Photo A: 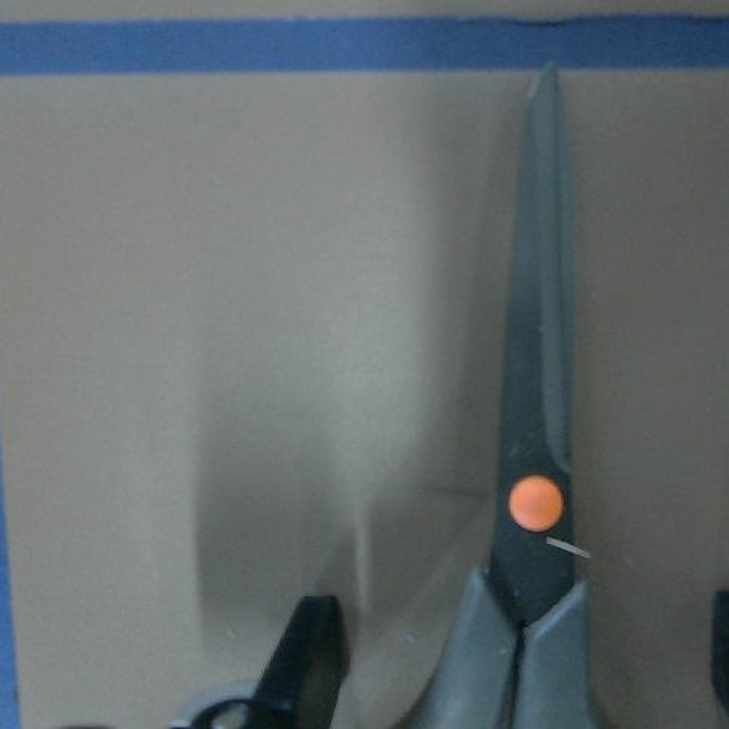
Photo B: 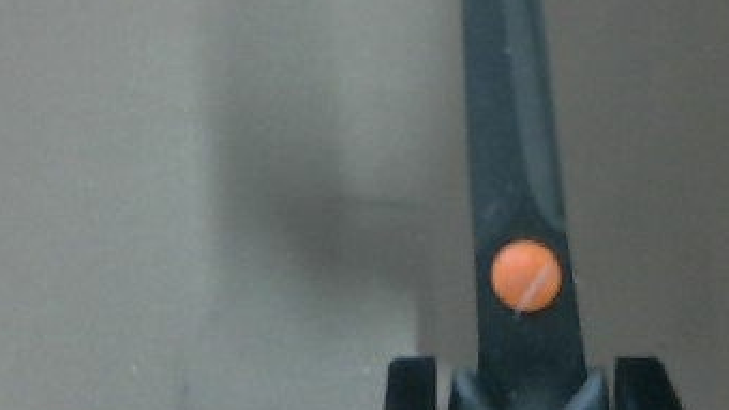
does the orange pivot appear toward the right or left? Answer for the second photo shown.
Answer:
right
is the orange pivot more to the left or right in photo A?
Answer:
right
